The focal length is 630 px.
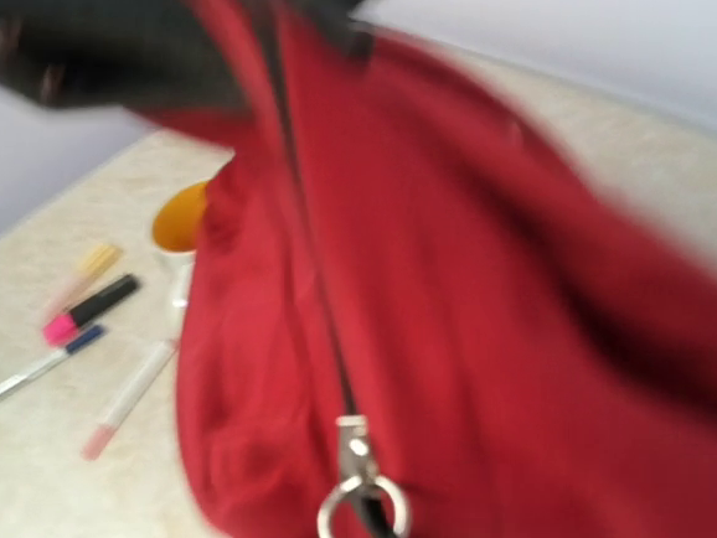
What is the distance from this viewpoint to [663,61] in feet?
1.931

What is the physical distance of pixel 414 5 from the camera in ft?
2.719

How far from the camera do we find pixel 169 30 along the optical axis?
0.098 meters

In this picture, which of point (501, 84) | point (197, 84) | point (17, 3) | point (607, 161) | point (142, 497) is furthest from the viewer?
point (501, 84)

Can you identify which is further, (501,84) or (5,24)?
(501,84)

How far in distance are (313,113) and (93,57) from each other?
0.171ft

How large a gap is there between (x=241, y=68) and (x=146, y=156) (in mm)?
731

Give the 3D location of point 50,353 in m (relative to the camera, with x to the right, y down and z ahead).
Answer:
(-0.292, 0.081, 0.562)

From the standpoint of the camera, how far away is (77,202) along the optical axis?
747 millimetres

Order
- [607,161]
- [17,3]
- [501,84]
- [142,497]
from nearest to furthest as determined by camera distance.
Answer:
1. [17,3]
2. [142,497]
3. [607,161]
4. [501,84]

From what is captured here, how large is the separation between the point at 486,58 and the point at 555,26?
0.324 ft

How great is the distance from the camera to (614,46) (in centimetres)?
62.5

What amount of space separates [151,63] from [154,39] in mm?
11

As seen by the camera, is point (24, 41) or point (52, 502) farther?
point (52, 502)

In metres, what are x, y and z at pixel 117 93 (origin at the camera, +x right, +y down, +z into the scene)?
(-0.049, -0.036, 0.121)

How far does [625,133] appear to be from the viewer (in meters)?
0.579

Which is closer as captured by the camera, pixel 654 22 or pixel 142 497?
pixel 142 497

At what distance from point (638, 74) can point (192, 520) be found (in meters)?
0.598

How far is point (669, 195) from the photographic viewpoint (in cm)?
50.8

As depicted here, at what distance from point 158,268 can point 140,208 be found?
0.119 m

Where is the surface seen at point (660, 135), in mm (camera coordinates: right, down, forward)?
(289, -127, 564)

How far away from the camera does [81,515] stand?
1.414ft

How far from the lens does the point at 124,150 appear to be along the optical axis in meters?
0.850
